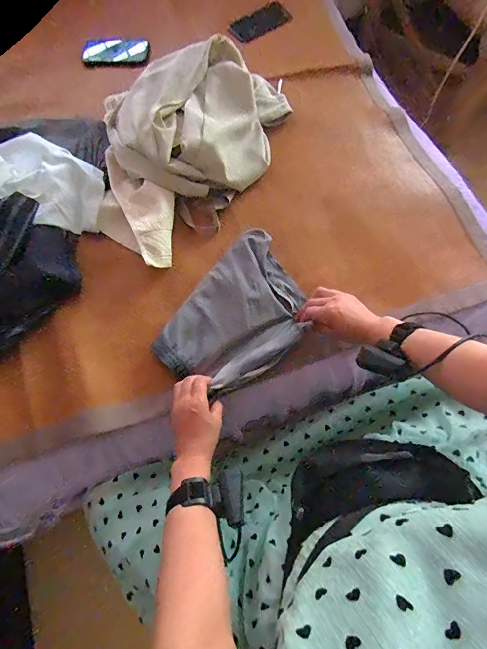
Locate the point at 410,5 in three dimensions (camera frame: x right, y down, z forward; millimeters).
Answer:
(611, -1165, 1285)

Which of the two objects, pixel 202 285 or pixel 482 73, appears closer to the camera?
pixel 202 285

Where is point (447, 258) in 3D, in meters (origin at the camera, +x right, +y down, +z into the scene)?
(0.394, -0.127, 0.678)

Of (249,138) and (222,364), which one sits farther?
(249,138)

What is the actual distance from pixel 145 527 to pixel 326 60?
3.618 feet

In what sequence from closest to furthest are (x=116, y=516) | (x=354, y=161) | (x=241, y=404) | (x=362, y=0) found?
1. (x=116, y=516)
2. (x=241, y=404)
3. (x=354, y=161)
4. (x=362, y=0)

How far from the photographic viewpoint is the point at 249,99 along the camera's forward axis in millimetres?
725

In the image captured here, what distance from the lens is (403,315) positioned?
0.64 metres

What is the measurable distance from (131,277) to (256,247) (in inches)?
9.83

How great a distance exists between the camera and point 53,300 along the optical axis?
26.01 inches

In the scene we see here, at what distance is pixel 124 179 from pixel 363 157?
515 millimetres

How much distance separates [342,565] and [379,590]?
4.1 centimetres

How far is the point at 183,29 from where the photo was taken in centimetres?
100.1

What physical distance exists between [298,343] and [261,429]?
18.7 cm

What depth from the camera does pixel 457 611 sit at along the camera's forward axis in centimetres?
21.0

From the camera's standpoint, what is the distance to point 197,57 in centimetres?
71.6

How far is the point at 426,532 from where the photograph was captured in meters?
0.26

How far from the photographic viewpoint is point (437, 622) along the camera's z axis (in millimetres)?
210

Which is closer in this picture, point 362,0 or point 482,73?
point 482,73

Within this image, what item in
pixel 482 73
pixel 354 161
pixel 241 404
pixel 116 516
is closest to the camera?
pixel 116 516

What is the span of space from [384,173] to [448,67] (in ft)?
3.02

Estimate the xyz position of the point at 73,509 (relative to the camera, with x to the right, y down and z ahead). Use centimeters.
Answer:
(-29.9, 32.5, 61.8)

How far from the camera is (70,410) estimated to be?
0.61 m
